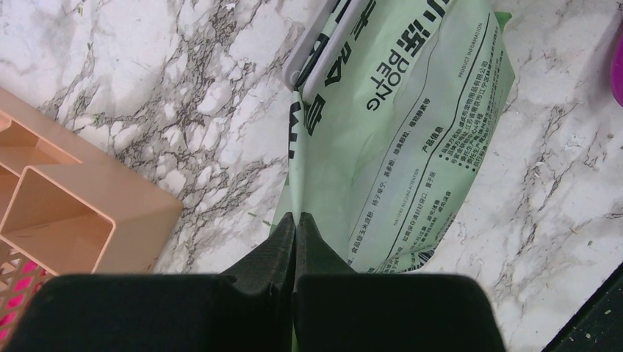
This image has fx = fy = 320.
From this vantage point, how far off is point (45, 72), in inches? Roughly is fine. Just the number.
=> 13
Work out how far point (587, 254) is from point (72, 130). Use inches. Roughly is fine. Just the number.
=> 19
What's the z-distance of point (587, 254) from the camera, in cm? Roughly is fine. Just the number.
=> 26
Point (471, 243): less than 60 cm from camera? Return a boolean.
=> True
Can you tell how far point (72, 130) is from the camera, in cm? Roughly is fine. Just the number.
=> 32
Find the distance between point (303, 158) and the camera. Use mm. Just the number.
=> 139
